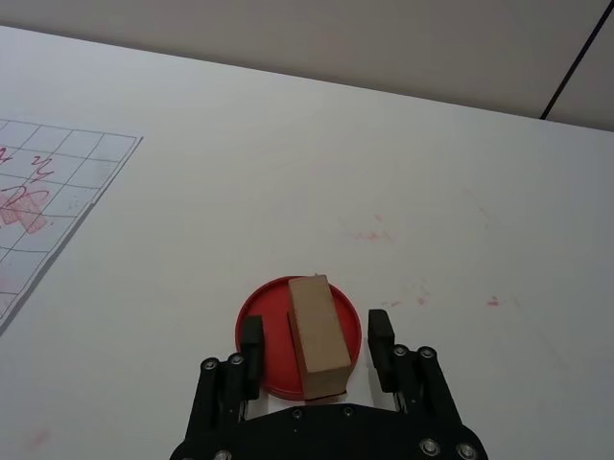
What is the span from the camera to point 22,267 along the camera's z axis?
0.715 feet

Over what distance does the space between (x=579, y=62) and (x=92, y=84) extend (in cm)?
41.3

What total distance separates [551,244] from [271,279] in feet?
0.621

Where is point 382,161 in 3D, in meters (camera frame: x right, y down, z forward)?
(0.059, -0.054, 0.295)

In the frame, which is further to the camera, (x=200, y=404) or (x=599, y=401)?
(x=599, y=401)

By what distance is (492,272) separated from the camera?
23.5 centimetres

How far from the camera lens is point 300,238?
0.801 ft

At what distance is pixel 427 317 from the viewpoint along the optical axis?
8.38 inches

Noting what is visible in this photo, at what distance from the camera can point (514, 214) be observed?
26.8cm

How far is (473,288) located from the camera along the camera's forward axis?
227 millimetres

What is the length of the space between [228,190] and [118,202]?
0.074 metres

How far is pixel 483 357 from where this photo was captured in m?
0.199

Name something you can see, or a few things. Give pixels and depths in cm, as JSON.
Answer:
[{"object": "stamp", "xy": [318, 338], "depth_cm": 15.4}]

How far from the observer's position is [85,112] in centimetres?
31.3

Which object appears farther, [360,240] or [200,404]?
[360,240]

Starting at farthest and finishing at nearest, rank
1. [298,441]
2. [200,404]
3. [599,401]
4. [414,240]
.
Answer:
[414,240] → [599,401] → [200,404] → [298,441]

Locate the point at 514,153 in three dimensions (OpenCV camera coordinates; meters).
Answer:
(0.169, -0.062, 0.306)

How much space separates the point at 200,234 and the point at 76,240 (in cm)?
7.6
